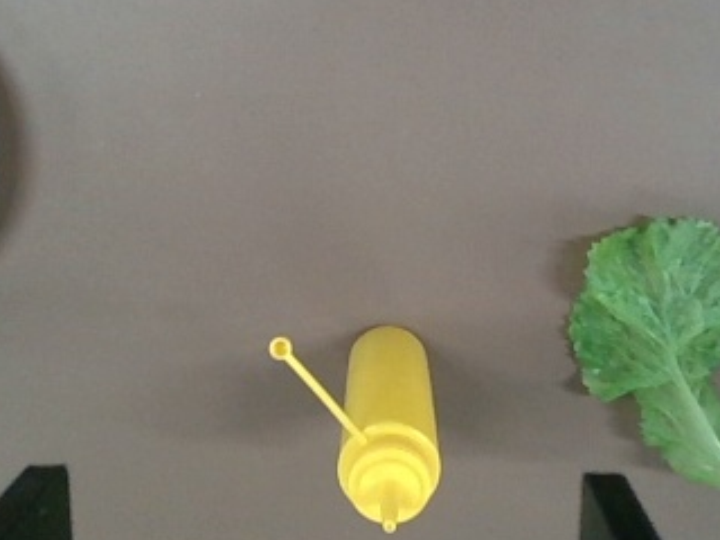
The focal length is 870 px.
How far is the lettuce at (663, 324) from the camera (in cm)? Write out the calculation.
Real size ≈ 14.0 cm
Opposite edges: (660, 450), (667, 219)
Size in pixels = √((667 − 660)² + (450 − 219)²) = 231 px
Depth = focal length × real size / size in pixels = 870 × 14.0 / 231 = 52.7 cm
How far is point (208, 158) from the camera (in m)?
0.515
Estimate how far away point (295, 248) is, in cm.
52.4
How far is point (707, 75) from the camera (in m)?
0.510
